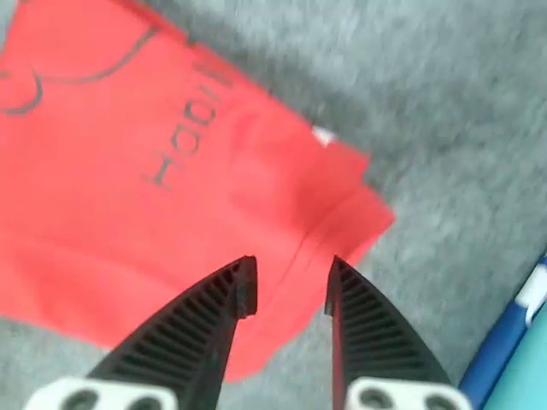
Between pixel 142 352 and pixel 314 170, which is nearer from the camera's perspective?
pixel 142 352

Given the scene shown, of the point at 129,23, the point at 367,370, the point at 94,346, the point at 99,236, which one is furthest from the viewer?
the point at 94,346

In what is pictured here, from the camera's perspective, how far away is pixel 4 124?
0.560 ft

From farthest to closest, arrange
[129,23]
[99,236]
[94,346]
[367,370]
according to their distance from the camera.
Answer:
1. [94,346]
2. [99,236]
3. [129,23]
4. [367,370]

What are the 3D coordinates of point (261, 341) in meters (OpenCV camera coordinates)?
(-0.013, 0.075, 0.212)

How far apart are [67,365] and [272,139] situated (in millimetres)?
179

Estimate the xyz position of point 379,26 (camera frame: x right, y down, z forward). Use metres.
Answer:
(0.042, -0.078, 0.169)

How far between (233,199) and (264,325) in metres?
0.073

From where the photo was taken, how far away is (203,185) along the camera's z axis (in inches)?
7.24

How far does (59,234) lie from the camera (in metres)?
0.189

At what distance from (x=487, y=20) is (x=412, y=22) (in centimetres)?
3.3

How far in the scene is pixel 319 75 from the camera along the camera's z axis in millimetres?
176

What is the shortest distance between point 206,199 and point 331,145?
0.065 meters

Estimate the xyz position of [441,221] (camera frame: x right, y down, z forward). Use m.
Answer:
(0.080, 0.008, 0.197)

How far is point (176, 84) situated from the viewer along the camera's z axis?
168 mm

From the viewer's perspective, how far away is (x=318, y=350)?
0.221 metres

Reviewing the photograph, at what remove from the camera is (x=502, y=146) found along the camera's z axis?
18.5cm

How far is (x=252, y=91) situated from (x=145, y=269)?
0.105 metres

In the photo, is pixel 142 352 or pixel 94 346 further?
pixel 94 346

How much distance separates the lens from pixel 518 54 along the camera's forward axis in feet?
0.566

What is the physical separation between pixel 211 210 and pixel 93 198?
0.184 feet

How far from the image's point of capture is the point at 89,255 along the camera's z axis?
194mm

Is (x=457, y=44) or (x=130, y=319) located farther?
(x=130, y=319)
